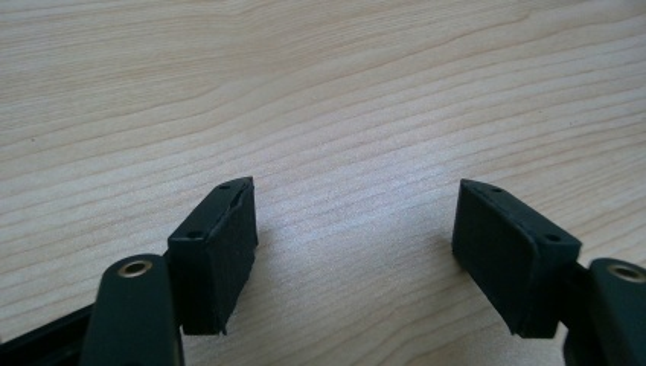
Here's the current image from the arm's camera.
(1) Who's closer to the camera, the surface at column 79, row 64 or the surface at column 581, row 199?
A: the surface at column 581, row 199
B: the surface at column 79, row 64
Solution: A
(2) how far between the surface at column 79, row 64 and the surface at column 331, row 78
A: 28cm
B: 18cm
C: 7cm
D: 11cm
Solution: D
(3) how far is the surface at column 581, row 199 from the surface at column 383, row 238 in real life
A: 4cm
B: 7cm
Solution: B
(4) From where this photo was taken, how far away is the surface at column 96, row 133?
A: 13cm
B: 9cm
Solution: A
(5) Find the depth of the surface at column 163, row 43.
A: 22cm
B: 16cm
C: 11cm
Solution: B
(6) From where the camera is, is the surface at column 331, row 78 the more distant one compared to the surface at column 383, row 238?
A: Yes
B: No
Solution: A
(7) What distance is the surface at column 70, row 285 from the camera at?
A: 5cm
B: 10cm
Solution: B
